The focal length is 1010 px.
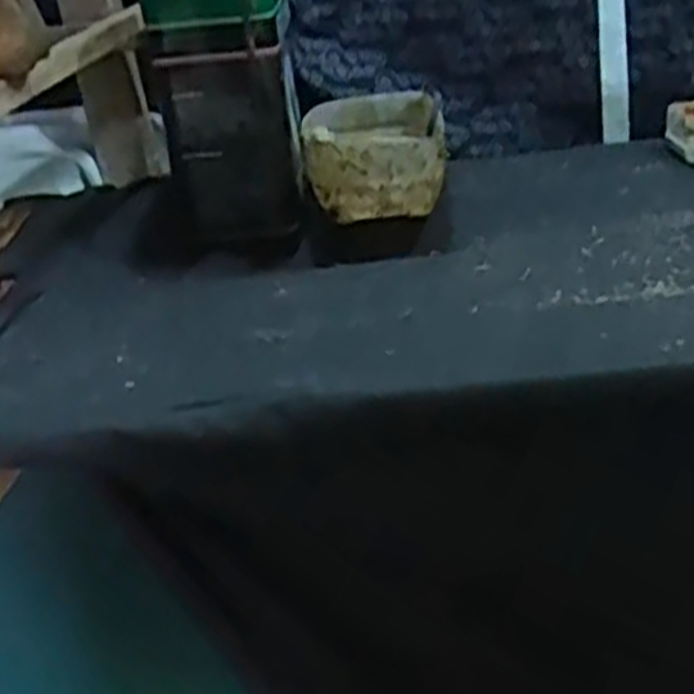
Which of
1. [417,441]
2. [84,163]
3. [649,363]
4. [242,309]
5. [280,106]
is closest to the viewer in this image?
[649,363]

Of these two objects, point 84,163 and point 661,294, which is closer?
point 661,294

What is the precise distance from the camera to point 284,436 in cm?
62.4

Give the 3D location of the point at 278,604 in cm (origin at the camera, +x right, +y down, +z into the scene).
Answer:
(-5.0, 18.7, 74.2)

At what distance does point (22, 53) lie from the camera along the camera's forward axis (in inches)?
27.30

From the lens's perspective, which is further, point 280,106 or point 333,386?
point 280,106

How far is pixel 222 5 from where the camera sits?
2.539 feet

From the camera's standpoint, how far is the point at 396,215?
33.77 inches

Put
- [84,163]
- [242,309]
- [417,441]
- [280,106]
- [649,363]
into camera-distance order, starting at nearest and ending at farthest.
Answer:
[649,363] → [417,441] → [242,309] → [280,106] → [84,163]

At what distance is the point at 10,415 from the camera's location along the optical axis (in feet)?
2.040

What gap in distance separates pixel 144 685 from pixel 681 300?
0.461 meters

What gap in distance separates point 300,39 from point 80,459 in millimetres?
634

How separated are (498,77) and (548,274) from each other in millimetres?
463

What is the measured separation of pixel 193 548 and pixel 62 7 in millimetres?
651

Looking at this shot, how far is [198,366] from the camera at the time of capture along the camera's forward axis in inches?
26.12

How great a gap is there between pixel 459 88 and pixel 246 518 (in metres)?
0.633

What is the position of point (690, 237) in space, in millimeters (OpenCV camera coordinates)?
(261, -83, 760)

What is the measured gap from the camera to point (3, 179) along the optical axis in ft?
3.372

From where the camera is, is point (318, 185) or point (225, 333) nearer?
point (225, 333)

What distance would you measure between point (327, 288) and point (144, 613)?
264 mm

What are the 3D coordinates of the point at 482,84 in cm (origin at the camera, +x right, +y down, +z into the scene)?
(15.2, -29.5, 112.4)

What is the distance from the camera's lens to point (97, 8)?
1.082m

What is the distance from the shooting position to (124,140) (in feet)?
3.710
